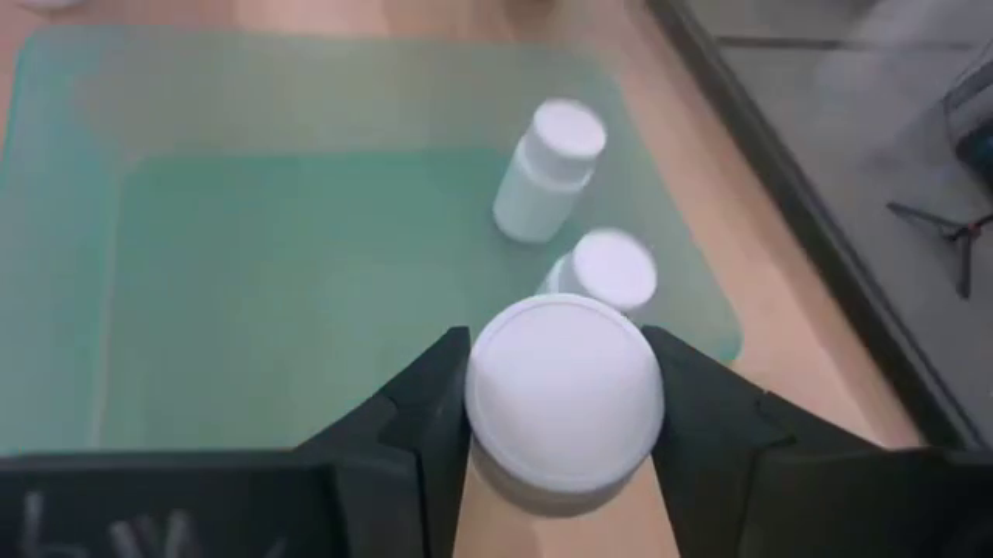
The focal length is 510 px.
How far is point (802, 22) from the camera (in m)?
2.505
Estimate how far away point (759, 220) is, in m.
0.347
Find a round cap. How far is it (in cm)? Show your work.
Position in the image: (562, 389)
Opposite edges: (564, 293), (564, 493)
Size in pixels = 493 - 293 = 200 px
True size ≈ 3.5 cm
Depth = focal length * true size / size in pixels = 510 * 3.5 / 200 = 8.9 cm
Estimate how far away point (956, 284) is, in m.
1.807
